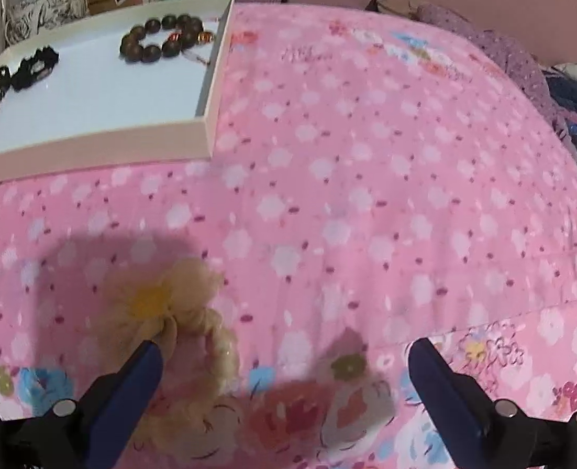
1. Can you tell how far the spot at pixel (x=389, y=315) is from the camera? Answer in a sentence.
The distance between the lens and the spot at pixel (x=389, y=315) is 0.152 m.
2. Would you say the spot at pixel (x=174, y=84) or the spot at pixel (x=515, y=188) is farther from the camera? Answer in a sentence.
Ranking the spot at pixel (x=174, y=84) and the spot at pixel (x=515, y=188) by depth, the farther comes out as the spot at pixel (x=174, y=84).
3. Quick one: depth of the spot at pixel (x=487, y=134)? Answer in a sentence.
The spot at pixel (x=487, y=134) appears at a camera distance of 0.231 m.
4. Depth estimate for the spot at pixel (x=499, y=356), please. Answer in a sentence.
The range from the camera to the spot at pixel (x=499, y=356) is 0.141 m.
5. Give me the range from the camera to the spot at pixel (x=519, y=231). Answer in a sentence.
The depth of the spot at pixel (x=519, y=231) is 0.183 m.
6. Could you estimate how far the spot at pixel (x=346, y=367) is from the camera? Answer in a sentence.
The spot at pixel (x=346, y=367) sits 0.138 m from the camera.
